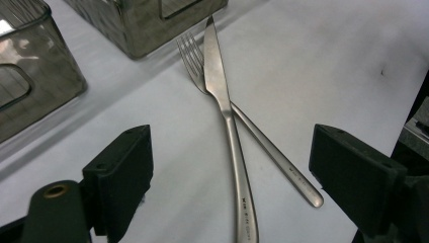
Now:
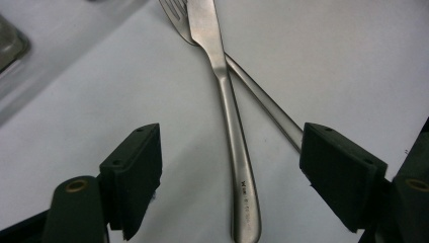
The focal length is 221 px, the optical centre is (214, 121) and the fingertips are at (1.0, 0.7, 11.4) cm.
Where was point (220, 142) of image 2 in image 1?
[225, 167]
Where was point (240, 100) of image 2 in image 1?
[242, 137]
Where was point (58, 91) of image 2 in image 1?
[102, 120]
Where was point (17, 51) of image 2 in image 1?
[78, 90]
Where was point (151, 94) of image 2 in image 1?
[172, 128]
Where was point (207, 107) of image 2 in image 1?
[216, 140]
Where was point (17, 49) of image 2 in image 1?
[78, 89]
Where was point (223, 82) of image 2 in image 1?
[228, 121]
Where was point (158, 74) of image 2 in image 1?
[179, 113]
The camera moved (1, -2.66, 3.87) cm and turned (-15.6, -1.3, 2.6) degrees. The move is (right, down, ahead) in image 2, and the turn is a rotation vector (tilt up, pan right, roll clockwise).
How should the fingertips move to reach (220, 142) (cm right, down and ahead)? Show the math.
Match in image 1: (225, 167)
Lens distortion: small
With the camera's turn undone = (225, 167) rotated by (15.6, 1.3, -2.6) degrees = (230, 106)
Shift in y = 106 - 142 = -36 px
Pixels from centre = 106 - 121 = -15 px
Depth = (focal length * move down - pixels from centre * move ahead) / shift = (221 * (-2.66) - (-15) * 3.87) / (-36) = (-587.86 - (-58.05)) / (-36) = -529.81 / (-36) = 14.7 cm
Right of the camera = (x - centre x) * depth / focal length = (220 - 214) * 14.7 / 221 = 0.4 cm
Down from the camera = (y - centre y) * depth / focal length = (142 - 121) * 14.7 / 221 = 1.4 cm
From the fingertips = (right, down, depth) - fingertips = (0.4, 1.4, 14.7) - (1.0, 0.7, 11.4) = (-0.6, 0.7, 3.3) cm
Is that point where the fingertips would close? no
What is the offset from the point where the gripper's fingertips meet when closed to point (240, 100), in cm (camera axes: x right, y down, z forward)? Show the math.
Match in image 1: (242, 137)
Lens distortion: small
With the camera's turn undone = (242, 137) rotated by (15.6, 1.3, -2.6) degrees = (247, 75)
Shift in y = 75 - 100 = -25 px
Pixels from centre = 75 - 121 = -46 px
Depth = (focal length * move down - pixels from centre * move ahead) / shift = (221 * (-2.66) - (-46) * 3.87) / (-25) = (-587.86 - (-178.02)) / (-25) = -409.84 / (-25) = 16.4 cm
Right of the camera = (x - centre x) * depth / focal length = (240 - 214) * 16.4 / 221 = 1.9 cm
Down from the camera = (y - centre y) * depth / focal length = (100 - 121) * 16.4 / 221 = -1.6 cm
From the fingertips = (right, down, depth) - fingertips = (1.9, -1.6, 16.4) - (1.0, 0.7, 11.4) = (0.9, -2.3, 5.0) cm
Is that point where the fingertips would close? no
